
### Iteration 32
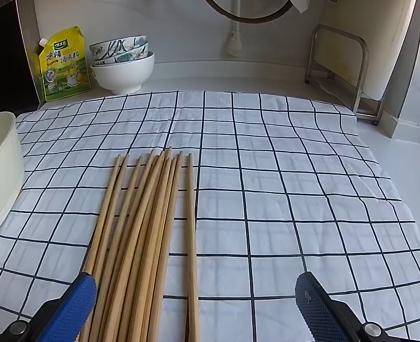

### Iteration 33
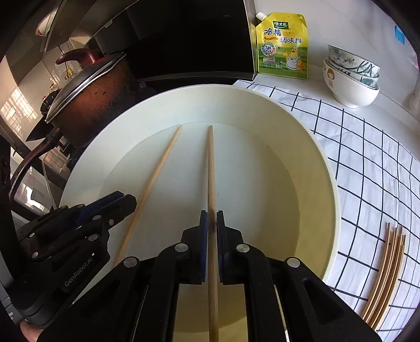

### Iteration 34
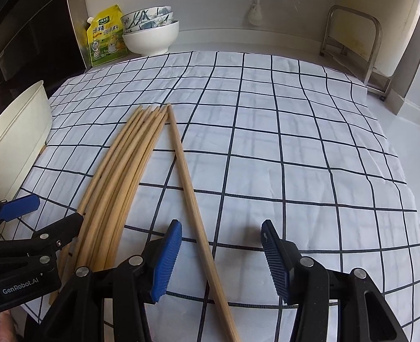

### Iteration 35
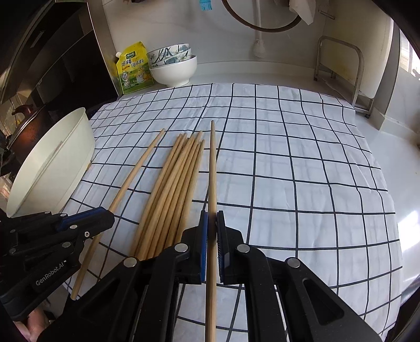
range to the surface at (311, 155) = 18.2 centimetres
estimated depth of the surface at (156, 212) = 15.1 centimetres
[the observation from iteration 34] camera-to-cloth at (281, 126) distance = 18.3 centimetres
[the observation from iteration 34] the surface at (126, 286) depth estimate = 5.8 centimetres
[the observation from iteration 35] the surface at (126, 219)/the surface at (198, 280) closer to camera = the surface at (198, 280)
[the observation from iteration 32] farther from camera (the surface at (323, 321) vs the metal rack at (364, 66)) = the metal rack at (364, 66)
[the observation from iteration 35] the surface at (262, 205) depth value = 15.2 centimetres
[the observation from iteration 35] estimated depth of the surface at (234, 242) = 8.5 centimetres
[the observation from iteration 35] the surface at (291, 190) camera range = 15.7 centimetres
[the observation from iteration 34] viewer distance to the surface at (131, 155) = 16.5 centimetres
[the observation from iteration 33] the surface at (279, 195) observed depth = 14.6 centimetres
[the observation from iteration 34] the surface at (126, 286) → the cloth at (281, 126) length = 18.9 centimetres
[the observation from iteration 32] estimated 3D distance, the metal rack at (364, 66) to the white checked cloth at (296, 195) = 30.3 centimetres
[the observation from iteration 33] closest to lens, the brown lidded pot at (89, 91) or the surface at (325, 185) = the surface at (325, 185)
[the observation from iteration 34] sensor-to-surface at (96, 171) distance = 15.7 centimetres
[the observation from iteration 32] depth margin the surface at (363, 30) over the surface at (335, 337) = 27.9 centimetres
